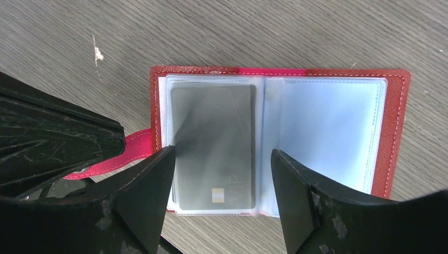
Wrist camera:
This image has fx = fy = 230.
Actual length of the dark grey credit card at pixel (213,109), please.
Looks like 8.5 cm.

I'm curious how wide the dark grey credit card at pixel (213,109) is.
It's about 5.3 cm across.

